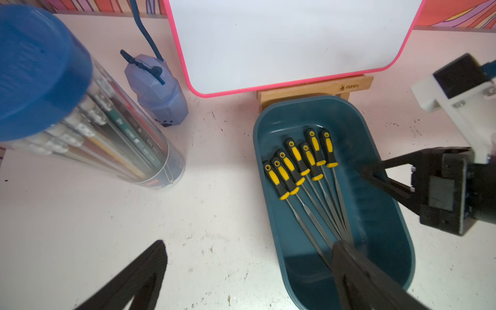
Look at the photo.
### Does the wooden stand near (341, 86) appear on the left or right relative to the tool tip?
Right.

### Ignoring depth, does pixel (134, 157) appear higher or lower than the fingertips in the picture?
Higher.

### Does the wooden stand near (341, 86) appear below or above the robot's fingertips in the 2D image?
Above.

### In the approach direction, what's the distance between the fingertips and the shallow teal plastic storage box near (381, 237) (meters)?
0.103 m.

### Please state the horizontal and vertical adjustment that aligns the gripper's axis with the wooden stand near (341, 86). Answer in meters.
0.148 m to the right; 0.051 m up.

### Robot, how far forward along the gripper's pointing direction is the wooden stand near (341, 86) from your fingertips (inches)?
8.9 in.

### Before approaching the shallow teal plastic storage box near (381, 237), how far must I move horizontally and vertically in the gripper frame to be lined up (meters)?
0.185 m to the right; 0.120 m down.

